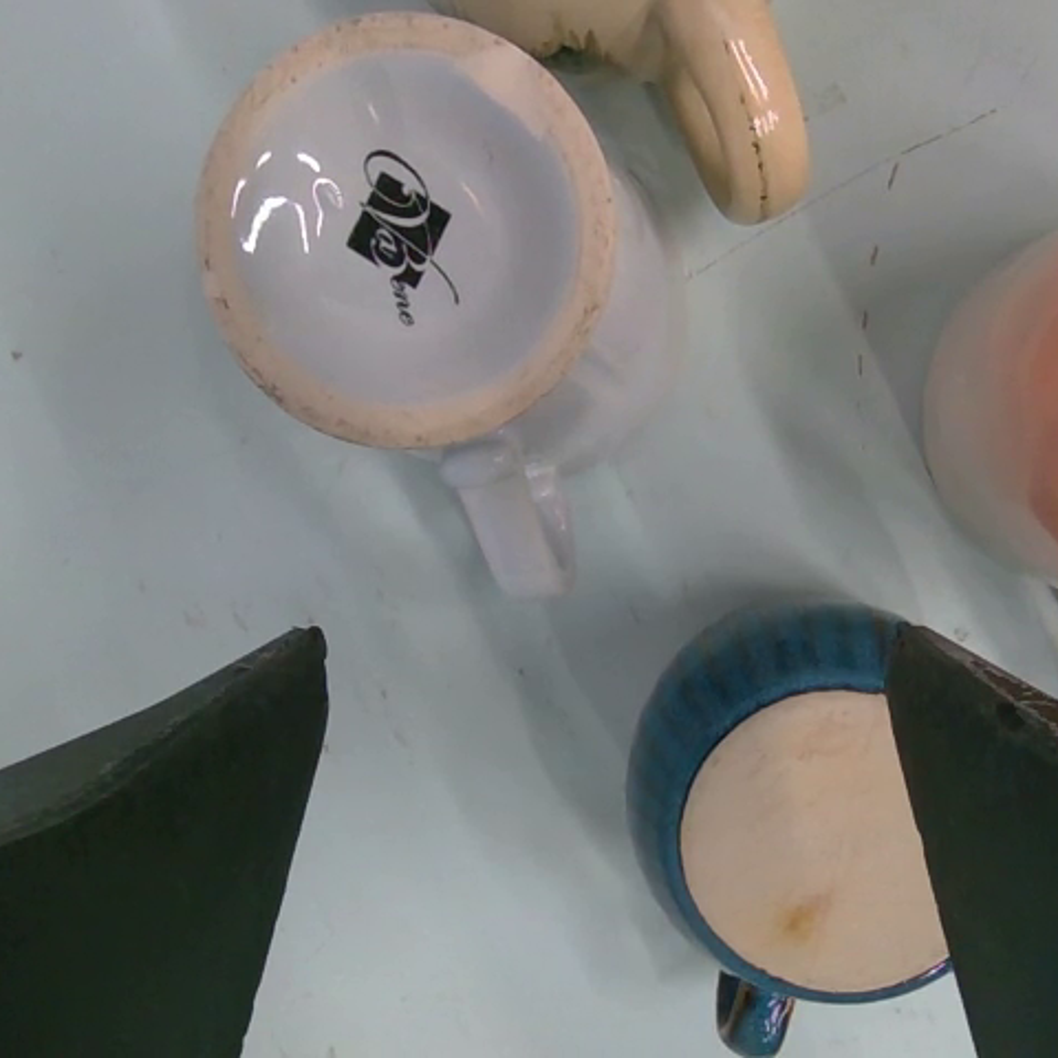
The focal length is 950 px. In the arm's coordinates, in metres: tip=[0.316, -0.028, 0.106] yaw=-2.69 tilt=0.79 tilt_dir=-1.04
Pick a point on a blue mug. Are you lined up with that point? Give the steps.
Blue mug: at (776, 838)
Spot straight below the gripper: (644, 574)
Offset right in the image ≈ 0.030 m
Offset up in the image ≈ -0.044 m
Image right, in the arm's axes = (cos(yaw), sin(yaw)) = (cos(-2.69), sin(-2.69)) = (-0.900, -0.436)
Image up, in the arm's axes = (-sin(yaw), cos(yaw)) = (0.436, -0.900)
Move = offset right × image right + offset up × image up = 0.030 × (-0.900, -0.436) + (-0.044) × (0.436, -0.900) = (-0.046, 0.027) m
Goal = tip + move = (0.316, -0.028) + (-0.046, 0.027) = (0.270, -0.001) m
Distance to move = √((-0.046)² + 0.027²) = 0.053 m
Lined up (within 0.02 m)? 0.053 ≥ 0.02, so no
